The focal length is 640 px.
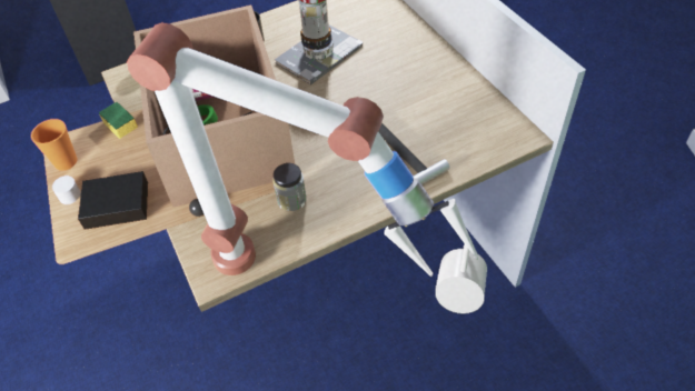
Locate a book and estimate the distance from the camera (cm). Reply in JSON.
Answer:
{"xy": [318, 67], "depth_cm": 174.5}

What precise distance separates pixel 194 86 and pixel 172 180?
1.630 feet

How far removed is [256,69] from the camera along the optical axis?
68.33 inches

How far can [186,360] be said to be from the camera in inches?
76.89

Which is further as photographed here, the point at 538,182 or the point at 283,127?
the point at 538,182

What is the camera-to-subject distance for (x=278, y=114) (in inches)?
39.11

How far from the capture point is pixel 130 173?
1.50 meters

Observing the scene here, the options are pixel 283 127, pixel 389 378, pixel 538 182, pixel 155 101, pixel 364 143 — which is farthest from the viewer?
pixel 389 378

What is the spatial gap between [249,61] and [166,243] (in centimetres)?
82.8

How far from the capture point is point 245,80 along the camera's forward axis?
0.96 metres

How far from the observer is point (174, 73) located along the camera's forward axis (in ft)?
3.08

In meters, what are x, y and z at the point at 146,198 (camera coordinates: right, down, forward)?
(-0.474, 0.007, 1.490)

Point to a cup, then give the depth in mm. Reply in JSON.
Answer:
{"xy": [58, 148], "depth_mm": 1503}

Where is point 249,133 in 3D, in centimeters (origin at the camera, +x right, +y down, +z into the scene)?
(-21.1, -13.3, 137.4)

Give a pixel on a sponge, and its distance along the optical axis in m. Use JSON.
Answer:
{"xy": [118, 120], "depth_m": 1.618}

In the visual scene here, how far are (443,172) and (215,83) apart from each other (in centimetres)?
69.5

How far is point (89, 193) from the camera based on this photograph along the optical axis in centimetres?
146.3

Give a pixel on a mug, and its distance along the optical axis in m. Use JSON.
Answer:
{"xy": [462, 281], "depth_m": 1.109}

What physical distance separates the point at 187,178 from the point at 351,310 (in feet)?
2.69

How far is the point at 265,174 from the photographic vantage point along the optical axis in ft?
4.88

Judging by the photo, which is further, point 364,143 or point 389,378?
point 389,378
